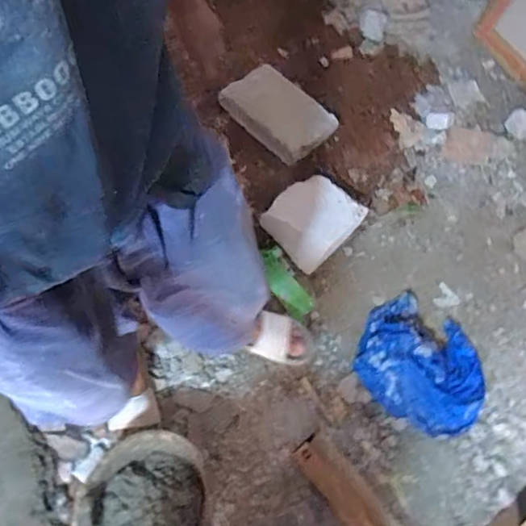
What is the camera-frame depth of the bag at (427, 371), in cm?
126.8
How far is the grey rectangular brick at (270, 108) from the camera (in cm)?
153.4
